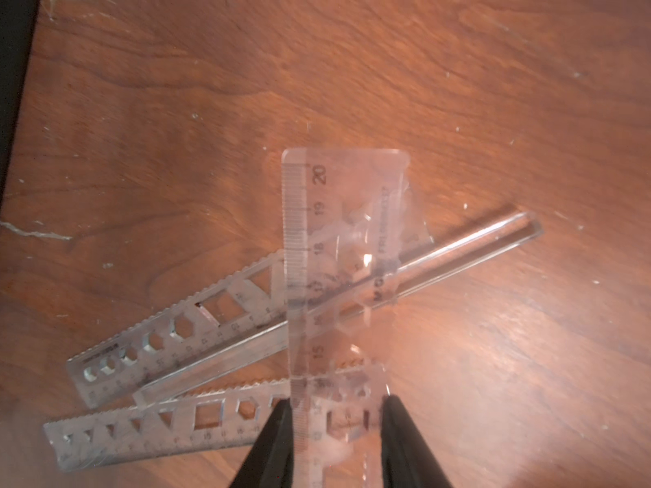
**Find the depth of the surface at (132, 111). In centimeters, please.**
14.8

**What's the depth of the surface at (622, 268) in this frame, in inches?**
4.3

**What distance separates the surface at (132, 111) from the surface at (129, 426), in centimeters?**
17.2

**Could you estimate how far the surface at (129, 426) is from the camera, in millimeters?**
173

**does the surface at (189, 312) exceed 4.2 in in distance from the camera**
yes

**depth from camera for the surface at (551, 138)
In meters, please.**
0.110

